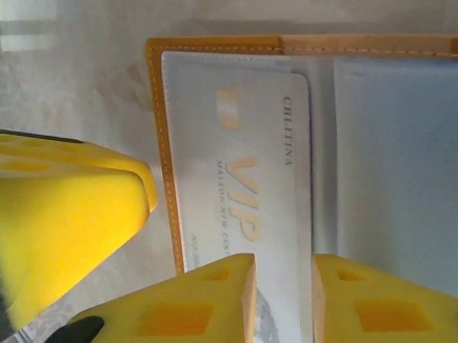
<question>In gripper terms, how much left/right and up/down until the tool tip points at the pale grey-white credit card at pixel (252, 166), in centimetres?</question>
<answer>left 0.9; up 1.2</answer>
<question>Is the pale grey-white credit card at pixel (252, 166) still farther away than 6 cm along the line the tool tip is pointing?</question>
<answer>No.</answer>
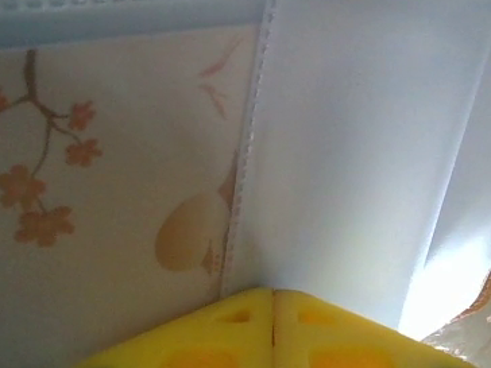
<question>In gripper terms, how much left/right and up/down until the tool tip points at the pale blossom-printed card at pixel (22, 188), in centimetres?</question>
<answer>left 2.9; up 3.9</answer>
